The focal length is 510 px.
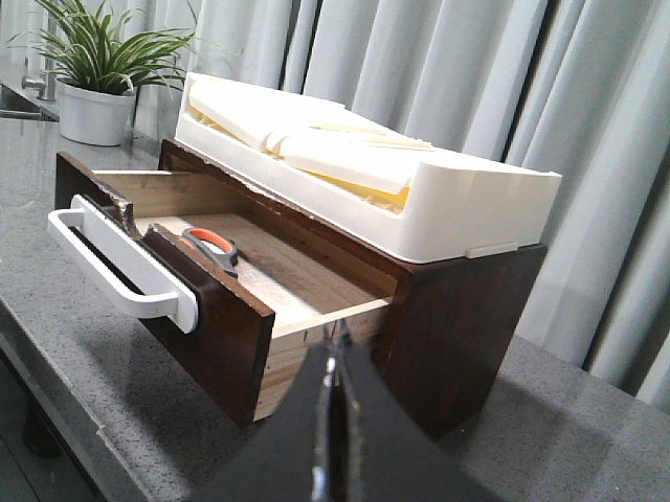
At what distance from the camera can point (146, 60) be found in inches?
48.47

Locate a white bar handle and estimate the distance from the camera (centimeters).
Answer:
[120, 267], 36.9 centimeters

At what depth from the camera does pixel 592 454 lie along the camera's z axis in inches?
23.07

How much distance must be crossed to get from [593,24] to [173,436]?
742 millimetres

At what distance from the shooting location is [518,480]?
51.1 cm

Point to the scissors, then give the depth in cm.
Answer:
(211, 246), 49.9 cm

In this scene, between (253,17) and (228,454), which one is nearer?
(228,454)

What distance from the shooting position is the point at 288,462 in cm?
7.0

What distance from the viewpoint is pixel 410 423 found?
0.080 meters

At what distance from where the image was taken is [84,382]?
18.71 inches

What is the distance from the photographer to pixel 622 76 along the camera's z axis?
737 mm

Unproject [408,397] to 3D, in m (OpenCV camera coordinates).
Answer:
(0.058, 0.132, 0.430)

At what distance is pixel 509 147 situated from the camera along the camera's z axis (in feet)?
2.752

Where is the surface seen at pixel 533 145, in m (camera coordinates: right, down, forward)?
(0.294, -0.143, 0.780)

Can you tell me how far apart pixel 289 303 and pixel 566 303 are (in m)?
0.520

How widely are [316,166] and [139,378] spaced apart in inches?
10.77

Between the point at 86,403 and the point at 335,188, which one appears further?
the point at 86,403

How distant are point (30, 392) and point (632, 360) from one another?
2.576 feet

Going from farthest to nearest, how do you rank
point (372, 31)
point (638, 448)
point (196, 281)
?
point (372, 31), point (638, 448), point (196, 281)

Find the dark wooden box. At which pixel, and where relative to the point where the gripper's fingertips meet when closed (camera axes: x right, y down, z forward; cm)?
(471, 315), offset (12.0, 3.7, 34.9)

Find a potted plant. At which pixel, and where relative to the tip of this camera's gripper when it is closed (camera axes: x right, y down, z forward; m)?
(99, 73), offset (-0.563, -0.423, 1.099)
